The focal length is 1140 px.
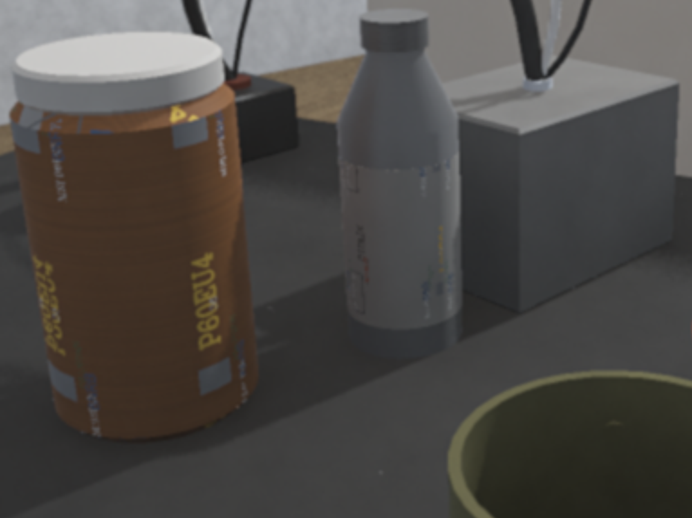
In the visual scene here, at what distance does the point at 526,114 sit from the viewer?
543 mm

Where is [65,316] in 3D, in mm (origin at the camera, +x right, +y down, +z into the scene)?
(-106, 22, 454)

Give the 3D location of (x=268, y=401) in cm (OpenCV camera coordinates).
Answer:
(-3.2, 6.0, 49.8)

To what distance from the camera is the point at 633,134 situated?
1.897ft

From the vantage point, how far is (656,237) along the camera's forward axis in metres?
0.618

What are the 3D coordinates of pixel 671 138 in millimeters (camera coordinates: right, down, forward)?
(176, -65, 602)

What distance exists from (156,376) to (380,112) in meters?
0.141

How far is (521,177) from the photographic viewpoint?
529mm

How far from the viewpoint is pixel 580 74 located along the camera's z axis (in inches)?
24.01

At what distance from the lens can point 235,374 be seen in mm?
478

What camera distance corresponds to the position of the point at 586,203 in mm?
567

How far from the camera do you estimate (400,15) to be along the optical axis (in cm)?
49.0

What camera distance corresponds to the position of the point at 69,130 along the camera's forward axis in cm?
42.0
